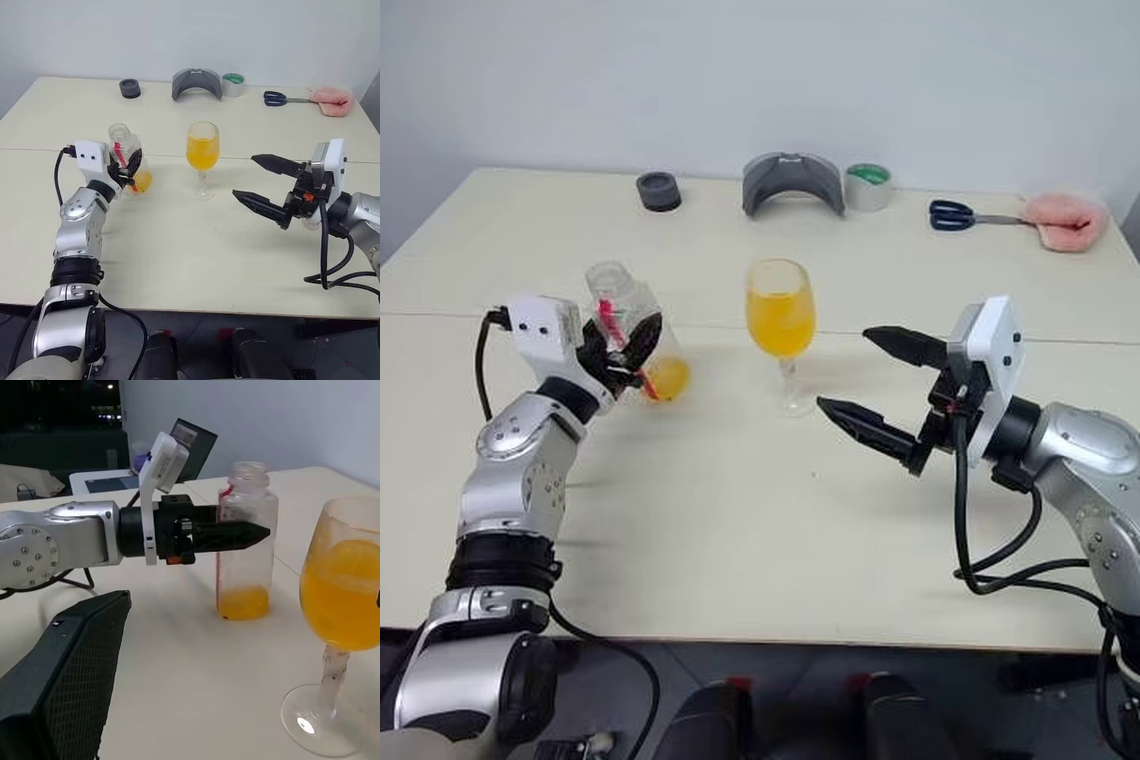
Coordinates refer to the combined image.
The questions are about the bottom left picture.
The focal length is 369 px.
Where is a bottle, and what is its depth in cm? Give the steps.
Position in the image: (246, 555)
Opposite edges: (245, 620), (249, 462)
Size in the image = sqrt((249 - 245)^2 + (620 - 462)^2) = 158 px
Actual size ≈ 16.7 cm
Distance from the camera = focal length * actual size / size in the image = 369 * 16.7 / 158 = 39.0 cm
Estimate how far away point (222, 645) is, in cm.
37.4
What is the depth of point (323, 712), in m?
0.31
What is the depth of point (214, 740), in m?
0.28
